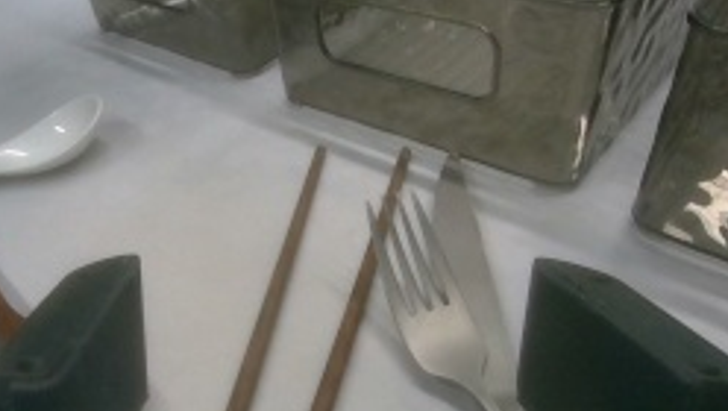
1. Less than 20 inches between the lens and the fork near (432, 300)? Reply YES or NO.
YES.
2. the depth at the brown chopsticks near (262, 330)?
Close to 8.5 inches.
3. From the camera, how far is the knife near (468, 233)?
Roughly 9.5 inches from the viewpoint.
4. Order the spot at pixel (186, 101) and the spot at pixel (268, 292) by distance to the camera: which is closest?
The spot at pixel (268, 292) is in front.
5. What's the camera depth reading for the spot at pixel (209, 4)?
The spot at pixel (209, 4) sits about 13.1 inches away.
